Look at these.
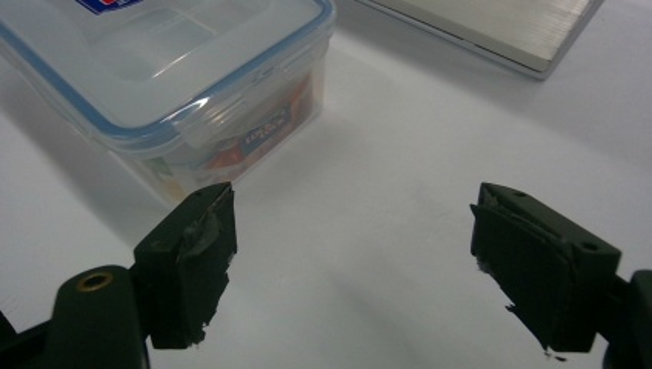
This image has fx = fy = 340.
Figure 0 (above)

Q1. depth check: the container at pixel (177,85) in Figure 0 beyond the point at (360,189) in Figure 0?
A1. No

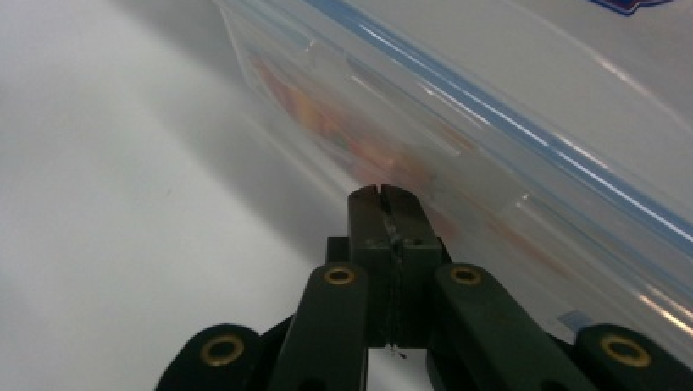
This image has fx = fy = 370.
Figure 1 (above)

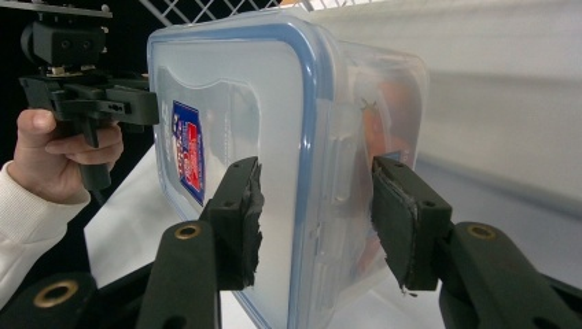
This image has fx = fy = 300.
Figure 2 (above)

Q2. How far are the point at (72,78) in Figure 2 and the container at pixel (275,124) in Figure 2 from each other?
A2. 235 millimetres

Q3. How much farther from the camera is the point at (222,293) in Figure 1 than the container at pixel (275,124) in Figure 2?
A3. 31 millimetres

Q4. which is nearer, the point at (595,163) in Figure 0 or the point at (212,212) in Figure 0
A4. The point at (212,212) in Figure 0

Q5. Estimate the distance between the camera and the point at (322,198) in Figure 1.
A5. 148 millimetres

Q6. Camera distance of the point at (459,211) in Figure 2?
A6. 172 millimetres

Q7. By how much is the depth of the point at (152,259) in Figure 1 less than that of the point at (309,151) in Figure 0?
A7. 65 millimetres

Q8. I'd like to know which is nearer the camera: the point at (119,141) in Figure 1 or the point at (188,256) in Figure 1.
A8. The point at (188,256) in Figure 1

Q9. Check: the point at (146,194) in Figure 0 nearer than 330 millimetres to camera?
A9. Yes

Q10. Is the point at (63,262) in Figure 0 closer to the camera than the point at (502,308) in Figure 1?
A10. No

